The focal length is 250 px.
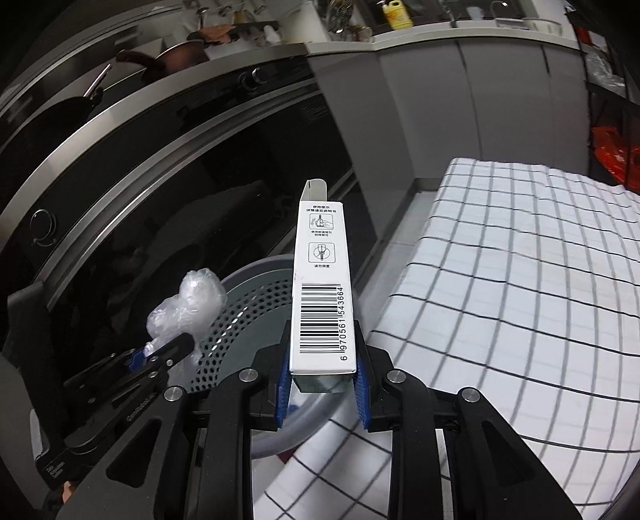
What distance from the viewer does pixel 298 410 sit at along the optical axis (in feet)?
0.566

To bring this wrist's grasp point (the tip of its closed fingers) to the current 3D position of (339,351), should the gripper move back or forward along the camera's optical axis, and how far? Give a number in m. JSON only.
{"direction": "back", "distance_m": 0.040}

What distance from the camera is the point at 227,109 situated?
1.165 feet

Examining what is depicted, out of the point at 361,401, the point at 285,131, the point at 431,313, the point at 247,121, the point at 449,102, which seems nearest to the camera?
the point at 361,401

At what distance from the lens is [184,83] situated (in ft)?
0.858

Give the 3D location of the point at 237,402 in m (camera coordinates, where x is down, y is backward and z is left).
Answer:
(0.039, -0.064, 0.025)

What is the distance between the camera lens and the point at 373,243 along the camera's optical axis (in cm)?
84.1

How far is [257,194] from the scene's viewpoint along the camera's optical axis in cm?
45.0

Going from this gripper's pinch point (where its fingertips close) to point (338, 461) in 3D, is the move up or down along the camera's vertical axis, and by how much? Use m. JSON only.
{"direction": "down", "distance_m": 0.109}

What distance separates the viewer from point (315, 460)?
0.156 m

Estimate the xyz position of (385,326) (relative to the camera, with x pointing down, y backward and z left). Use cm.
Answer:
(5.0, -22.5, -6.1)

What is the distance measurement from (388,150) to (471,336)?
84.3cm

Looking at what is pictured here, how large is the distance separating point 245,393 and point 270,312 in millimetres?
333

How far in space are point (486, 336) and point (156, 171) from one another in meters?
0.465

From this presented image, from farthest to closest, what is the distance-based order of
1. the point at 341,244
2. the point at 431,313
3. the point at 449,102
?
the point at 449,102 → the point at 431,313 → the point at 341,244

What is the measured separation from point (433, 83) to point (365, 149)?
1.508ft

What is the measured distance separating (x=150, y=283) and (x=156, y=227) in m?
0.090

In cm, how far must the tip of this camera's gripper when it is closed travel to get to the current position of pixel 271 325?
29.0

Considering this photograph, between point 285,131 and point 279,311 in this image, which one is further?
point 285,131

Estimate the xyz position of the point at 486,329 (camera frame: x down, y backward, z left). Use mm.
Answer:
(50, -177, -145)

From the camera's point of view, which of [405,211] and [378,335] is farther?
[405,211]

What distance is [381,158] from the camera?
2.608 ft

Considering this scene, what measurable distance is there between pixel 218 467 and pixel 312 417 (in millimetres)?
148

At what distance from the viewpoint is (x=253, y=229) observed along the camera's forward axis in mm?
462

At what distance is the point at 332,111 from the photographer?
56.5 cm

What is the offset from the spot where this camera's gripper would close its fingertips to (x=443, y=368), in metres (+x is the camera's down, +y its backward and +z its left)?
(0.041, -0.044, -0.098)
